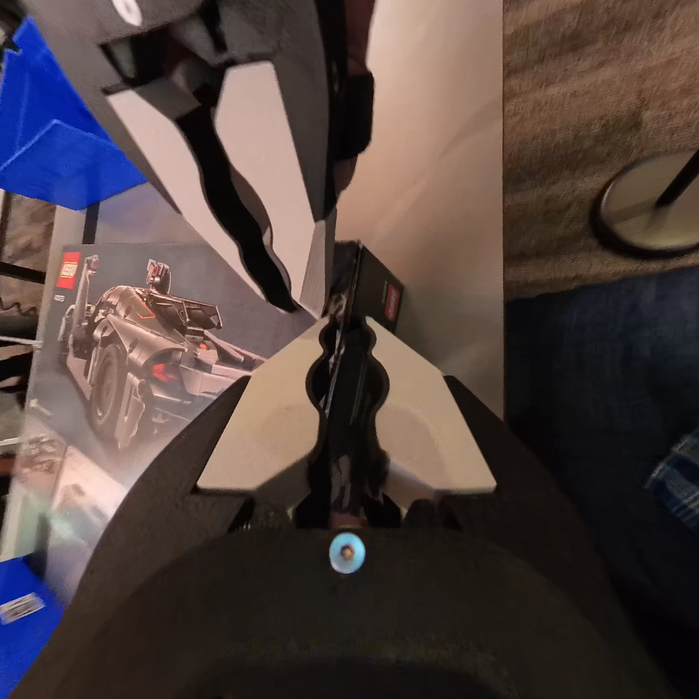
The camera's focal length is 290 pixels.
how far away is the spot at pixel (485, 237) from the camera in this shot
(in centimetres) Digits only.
18.3
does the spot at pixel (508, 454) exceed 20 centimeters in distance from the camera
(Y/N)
N
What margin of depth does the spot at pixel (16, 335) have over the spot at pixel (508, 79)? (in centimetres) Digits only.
90.6
